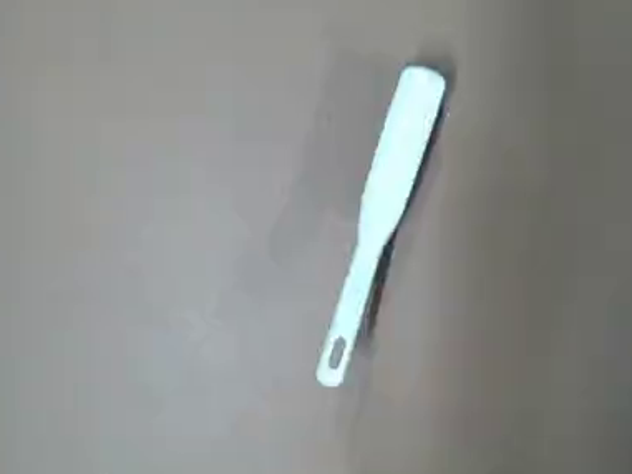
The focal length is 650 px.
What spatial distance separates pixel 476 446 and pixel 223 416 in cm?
25.1

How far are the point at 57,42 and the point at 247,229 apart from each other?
241mm

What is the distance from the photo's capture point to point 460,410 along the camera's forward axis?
1.995 ft

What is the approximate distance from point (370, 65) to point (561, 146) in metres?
0.19

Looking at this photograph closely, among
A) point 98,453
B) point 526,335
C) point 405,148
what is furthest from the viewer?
point 98,453

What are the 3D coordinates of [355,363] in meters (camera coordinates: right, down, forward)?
(0.039, 0.123, 0.611)

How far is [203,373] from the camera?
623mm

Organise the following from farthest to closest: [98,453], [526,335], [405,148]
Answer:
[98,453] → [526,335] → [405,148]

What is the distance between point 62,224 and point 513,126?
42.8 cm

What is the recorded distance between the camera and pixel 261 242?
608 millimetres

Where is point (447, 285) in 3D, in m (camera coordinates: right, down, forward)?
(0.123, 0.046, 0.598)

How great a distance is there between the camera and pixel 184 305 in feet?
2.03

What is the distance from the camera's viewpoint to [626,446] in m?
0.60

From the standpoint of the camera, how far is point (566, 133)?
0.58 meters

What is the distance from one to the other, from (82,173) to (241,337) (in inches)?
8.41

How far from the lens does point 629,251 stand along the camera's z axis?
0.58 meters

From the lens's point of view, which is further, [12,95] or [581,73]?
[12,95]

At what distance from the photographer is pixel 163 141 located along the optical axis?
0.61 metres

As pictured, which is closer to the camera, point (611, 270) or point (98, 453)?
point (611, 270)

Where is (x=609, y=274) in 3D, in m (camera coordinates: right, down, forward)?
(0.274, 0.035, 0.586)

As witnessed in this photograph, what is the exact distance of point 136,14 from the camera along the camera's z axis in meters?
0.60

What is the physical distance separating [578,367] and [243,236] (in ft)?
1.12

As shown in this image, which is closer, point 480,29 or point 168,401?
point 480,29
